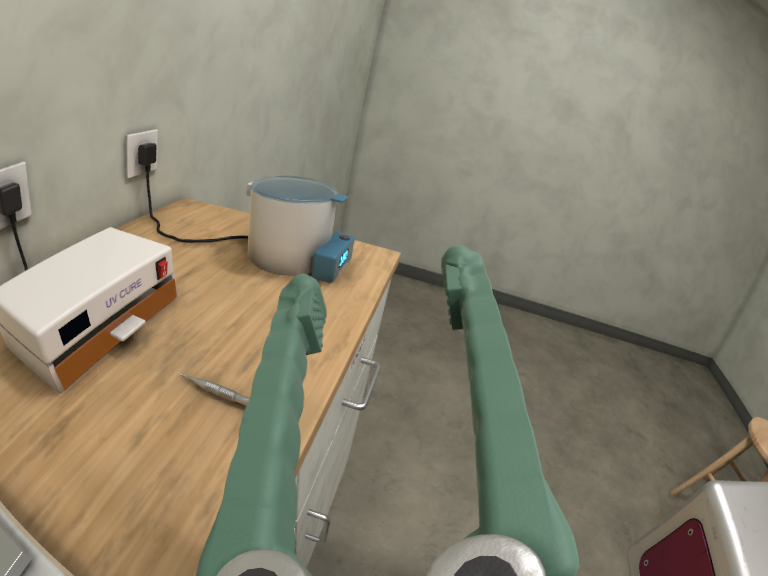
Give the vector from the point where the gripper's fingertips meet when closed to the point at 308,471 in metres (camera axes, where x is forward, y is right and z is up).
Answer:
(0.200, -0.084, -0.206)

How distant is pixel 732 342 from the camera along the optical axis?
1.827 metres

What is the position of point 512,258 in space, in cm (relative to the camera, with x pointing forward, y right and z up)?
(209.2, 75.8, 17.4)

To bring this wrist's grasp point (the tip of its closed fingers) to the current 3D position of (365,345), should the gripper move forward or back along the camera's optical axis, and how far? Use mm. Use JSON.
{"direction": "forward", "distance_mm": 416}

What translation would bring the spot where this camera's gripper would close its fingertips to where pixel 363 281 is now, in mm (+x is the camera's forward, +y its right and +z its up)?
(405, -31, 9)

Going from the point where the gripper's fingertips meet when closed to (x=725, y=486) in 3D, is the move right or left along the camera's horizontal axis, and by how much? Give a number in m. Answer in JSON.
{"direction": "right", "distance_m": 0.170}

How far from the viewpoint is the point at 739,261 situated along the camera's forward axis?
1680 mm

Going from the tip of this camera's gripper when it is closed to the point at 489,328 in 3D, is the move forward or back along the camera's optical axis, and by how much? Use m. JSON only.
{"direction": "back", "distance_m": 0.067}

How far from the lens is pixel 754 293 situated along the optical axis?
1.684 meters

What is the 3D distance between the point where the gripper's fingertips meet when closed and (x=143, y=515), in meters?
0.248

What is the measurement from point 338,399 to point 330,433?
5.7 centimetres

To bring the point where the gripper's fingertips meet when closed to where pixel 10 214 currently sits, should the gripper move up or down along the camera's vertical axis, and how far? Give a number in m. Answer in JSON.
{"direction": "up", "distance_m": 0.100}

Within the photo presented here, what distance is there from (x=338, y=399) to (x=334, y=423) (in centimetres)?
5.1

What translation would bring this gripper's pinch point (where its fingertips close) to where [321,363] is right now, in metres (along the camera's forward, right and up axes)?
(0.224, -0.068, -0.084)

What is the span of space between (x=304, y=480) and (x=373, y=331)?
328mm

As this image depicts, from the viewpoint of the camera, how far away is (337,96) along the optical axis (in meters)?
1.486

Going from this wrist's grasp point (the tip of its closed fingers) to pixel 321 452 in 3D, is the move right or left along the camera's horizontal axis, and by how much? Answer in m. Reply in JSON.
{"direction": "left", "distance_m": 0.078}

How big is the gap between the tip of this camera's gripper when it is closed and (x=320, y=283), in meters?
0.385

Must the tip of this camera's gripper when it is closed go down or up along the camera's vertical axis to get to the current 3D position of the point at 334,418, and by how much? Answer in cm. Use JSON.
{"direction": "down", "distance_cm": 17.3}

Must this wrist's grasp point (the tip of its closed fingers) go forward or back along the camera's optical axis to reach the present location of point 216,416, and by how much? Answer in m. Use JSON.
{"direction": "forward", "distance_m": 0.128}
